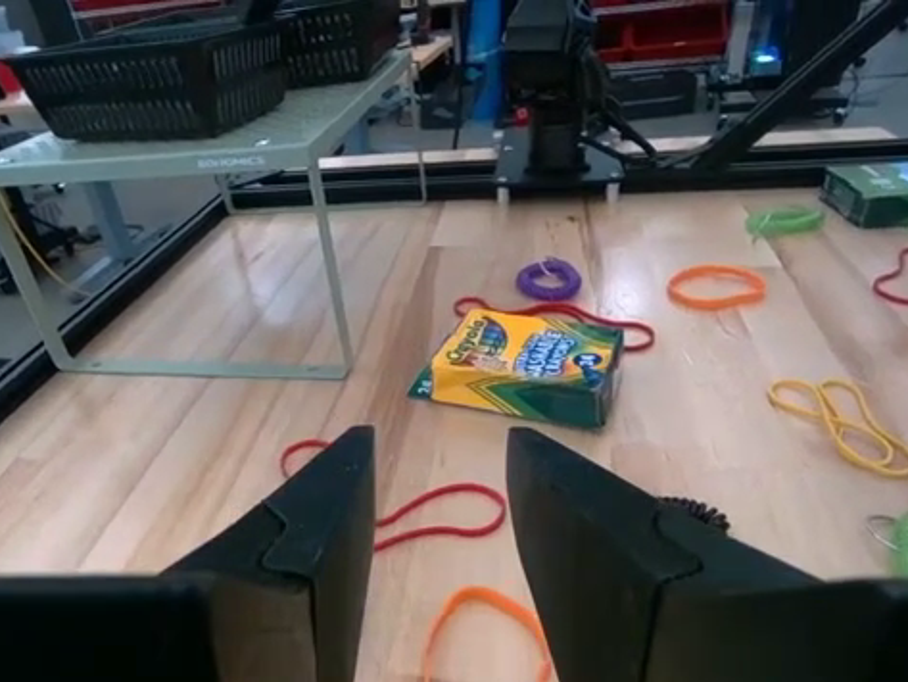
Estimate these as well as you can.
If the purple coil were reflected across the gripper in the camera view, which side of the gripper would it end up on, right or left? Answer: Left
In a left-to-right scan of the image, is the black basket near (171, 83) met after or before the midpoint? Answer: Before
